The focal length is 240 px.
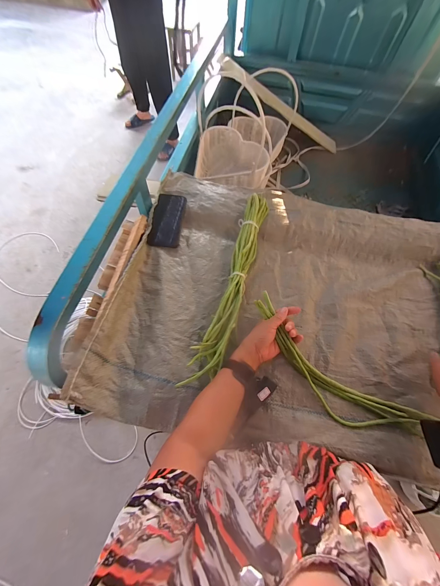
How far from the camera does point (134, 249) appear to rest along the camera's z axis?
0.565 meters

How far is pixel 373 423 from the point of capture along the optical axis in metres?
0.457

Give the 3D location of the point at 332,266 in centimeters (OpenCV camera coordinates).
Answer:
(30.0, -7.1, 63.6)

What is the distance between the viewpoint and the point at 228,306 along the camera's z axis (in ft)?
1.744

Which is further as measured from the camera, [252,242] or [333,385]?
[252,242]

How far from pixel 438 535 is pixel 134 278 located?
1.707m

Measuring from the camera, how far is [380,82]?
1.173 meters

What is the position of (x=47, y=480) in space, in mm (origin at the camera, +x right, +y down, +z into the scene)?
(-744, 810, 1035)

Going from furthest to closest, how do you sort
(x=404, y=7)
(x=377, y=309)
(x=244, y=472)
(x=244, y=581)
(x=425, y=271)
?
1. (x=404, y=7)
2. (x=425, y=271)
3. (x=377, y=309)
4. (x=244, y=472)
5. (x=244, y=581)

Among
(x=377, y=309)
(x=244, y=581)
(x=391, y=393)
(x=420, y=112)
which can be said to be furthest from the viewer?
(x=420, y=112)

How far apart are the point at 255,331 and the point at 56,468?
1.198 metres

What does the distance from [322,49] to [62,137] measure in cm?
214.8

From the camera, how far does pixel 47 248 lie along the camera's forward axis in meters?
1.694

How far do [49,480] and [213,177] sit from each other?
1434mm

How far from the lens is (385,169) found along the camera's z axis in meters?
1.260

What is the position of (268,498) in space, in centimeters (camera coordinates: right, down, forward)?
(4.6, 19.4, 22.6)

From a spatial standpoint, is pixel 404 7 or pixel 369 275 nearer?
pixel 369 275

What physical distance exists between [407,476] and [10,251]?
6.917 feet

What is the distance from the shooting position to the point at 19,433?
1.126 m

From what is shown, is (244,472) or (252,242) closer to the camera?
(244,472)

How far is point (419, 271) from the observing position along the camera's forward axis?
638 mm

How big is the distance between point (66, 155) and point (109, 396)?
239.1 cm

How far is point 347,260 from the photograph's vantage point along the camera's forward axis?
650 millimetres
